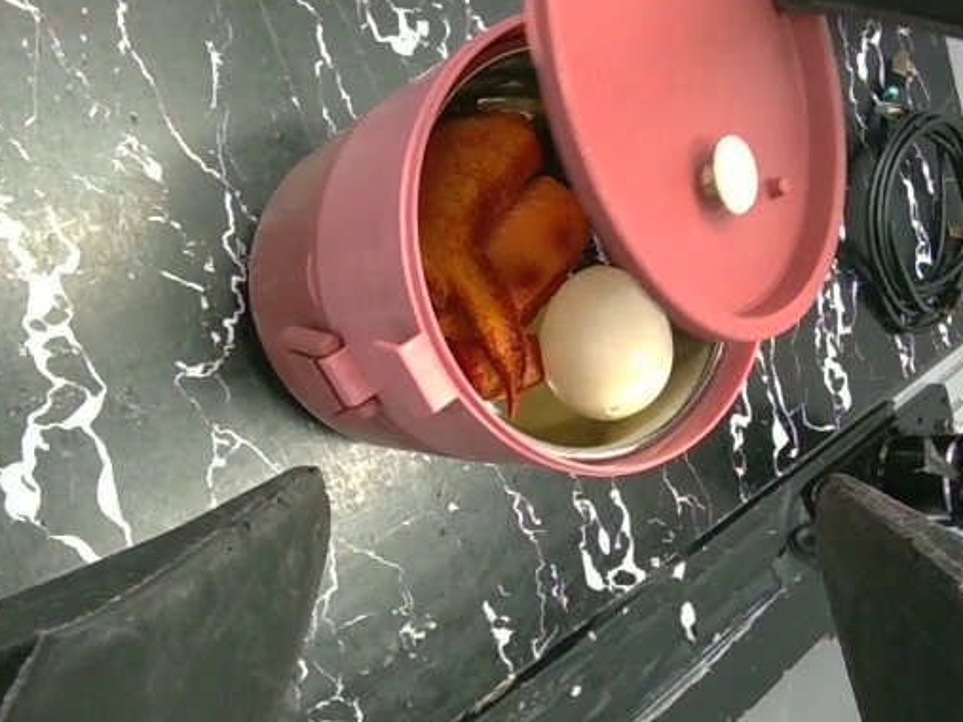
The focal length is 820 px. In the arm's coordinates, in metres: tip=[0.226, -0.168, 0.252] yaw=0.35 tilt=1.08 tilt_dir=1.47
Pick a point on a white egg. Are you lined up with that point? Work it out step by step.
White egg: at (604, 344)
Where the gripper would land if lowered straight down: (202, 441)
Offset right in the picture ≈ 0.094 m
Offset up in the picture ≈ 0.036 m
Picture right, in the arm's axes = (cos(yaw), sin(yaw)) = (cos(0.35), sin(0.35)) = (0.939, 0.343)
Picture up, in the arm's axes = (-sin(yaw), cos(yaw)) = (-0.343, 0.939)
Move = offset right × picture right + offset up × picture up = 0.094 × (0.939, 0.343) + 0.036 × (-0.343, 0.939) = (0.076, 0.066) m
Goal = tip + move = (0.226, -0.168) + (0.076, 0.066) = (0.302, -0.102) m
Length of the move = √(0.076² + 0.066²) = 0.101 m
Lined up (within 0.02 m)? 0.101 ≥ 0.02, so no
